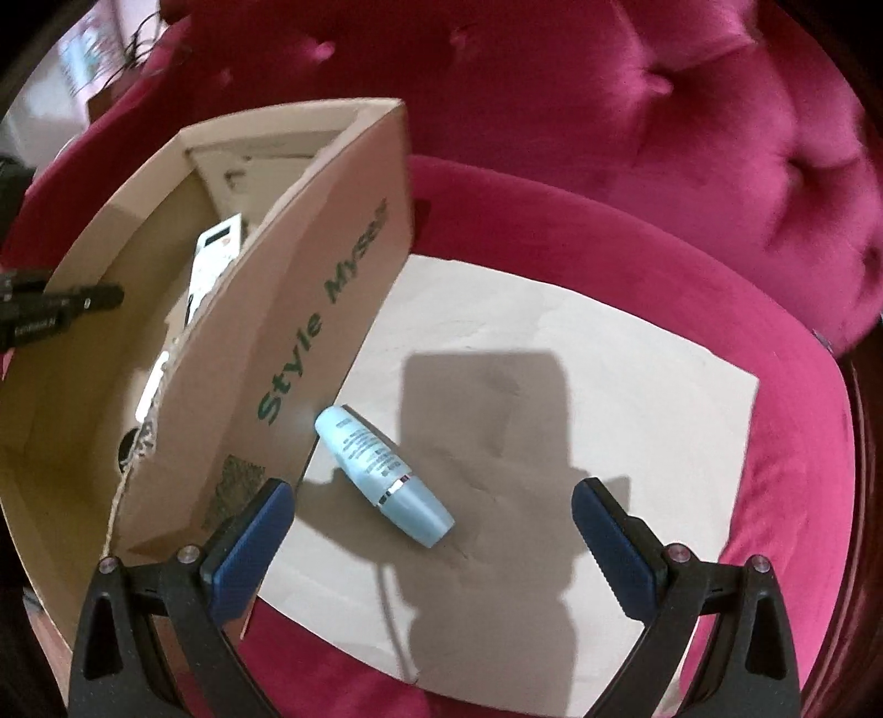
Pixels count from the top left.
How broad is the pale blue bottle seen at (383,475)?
approximately 2.6cm
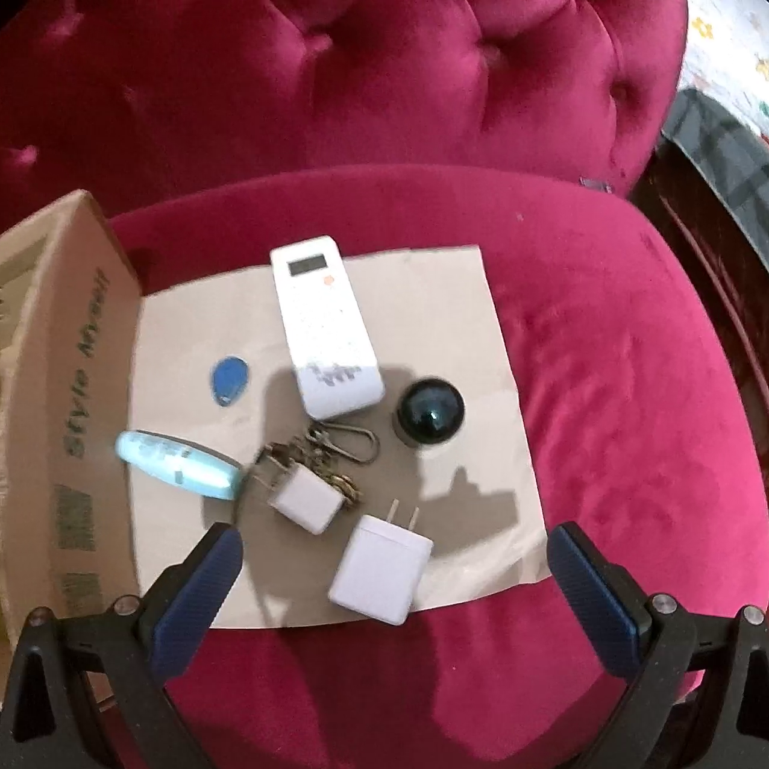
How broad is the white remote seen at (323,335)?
approximately 4.8cm
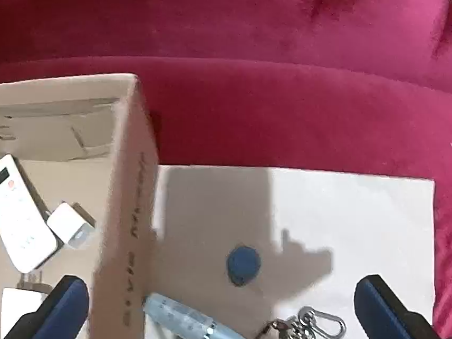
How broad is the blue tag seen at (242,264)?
approximately 3.1cm
